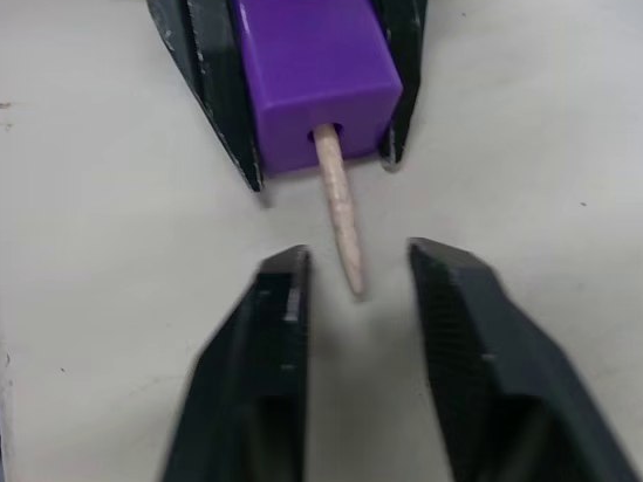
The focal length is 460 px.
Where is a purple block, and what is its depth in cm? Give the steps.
Position in the image: (317, 57)
Endpoints: (248, 82), (390, 56)
Size in pixels = √((390 - 248)² + (82 - 56)²) = 144 px
Actual size ≈ 2.9 cm
Distance = focal length · actual size / size in pixels = 460 · 2.9 / 144 = 9.3 cm
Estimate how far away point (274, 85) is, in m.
0.088
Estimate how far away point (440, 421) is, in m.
0.077
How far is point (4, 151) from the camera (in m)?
0.116
